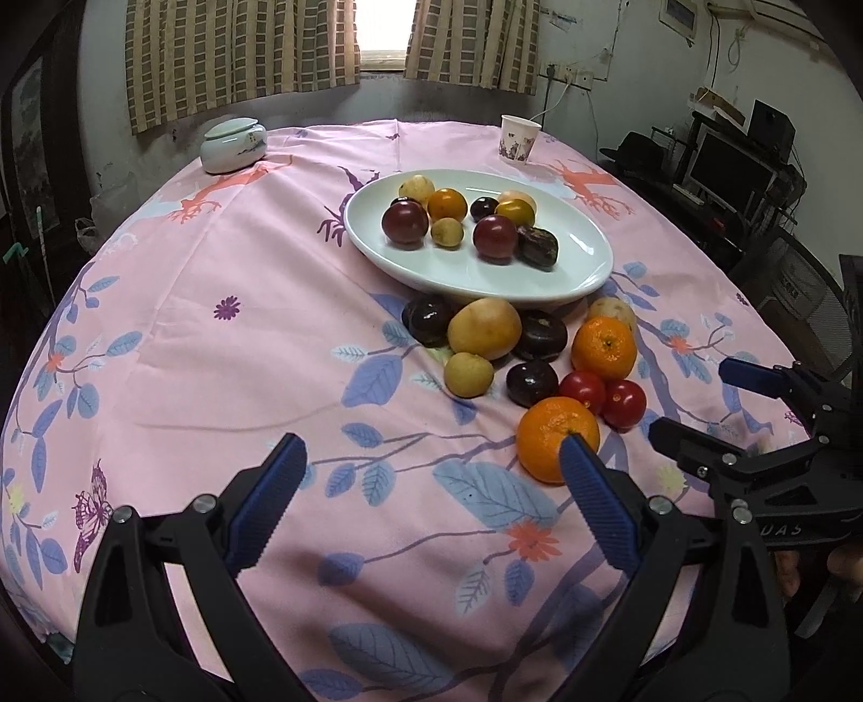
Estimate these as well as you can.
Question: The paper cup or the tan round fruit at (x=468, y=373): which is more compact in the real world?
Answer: the tan round fruit

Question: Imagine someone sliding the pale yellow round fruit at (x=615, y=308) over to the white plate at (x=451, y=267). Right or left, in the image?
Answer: left

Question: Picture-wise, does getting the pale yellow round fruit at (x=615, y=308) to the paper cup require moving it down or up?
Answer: up

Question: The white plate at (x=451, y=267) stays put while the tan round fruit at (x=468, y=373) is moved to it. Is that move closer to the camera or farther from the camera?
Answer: farther

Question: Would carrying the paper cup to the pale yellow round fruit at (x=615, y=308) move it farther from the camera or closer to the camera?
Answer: closer

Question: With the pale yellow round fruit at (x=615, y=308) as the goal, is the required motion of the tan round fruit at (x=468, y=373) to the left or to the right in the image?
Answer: right

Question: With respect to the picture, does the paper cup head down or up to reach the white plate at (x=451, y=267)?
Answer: down

